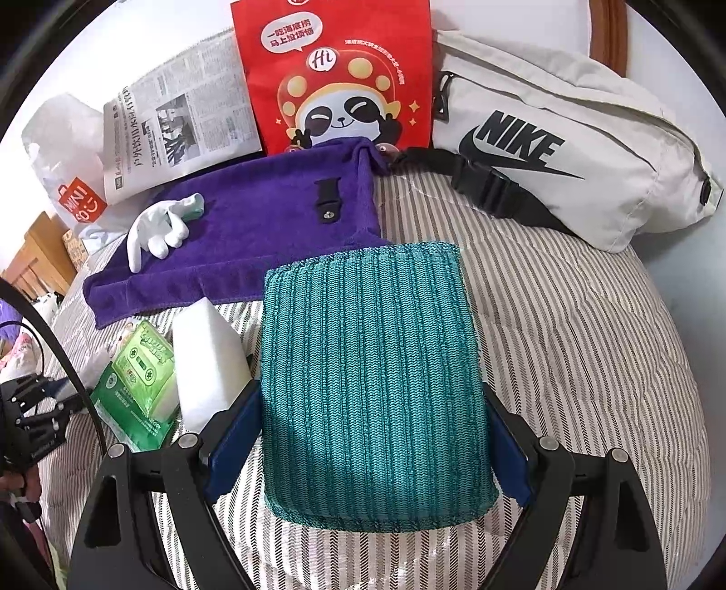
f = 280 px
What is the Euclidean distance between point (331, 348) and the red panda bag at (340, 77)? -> About 12.5 inches
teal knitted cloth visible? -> Yes
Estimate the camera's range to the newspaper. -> About 10.0 inches
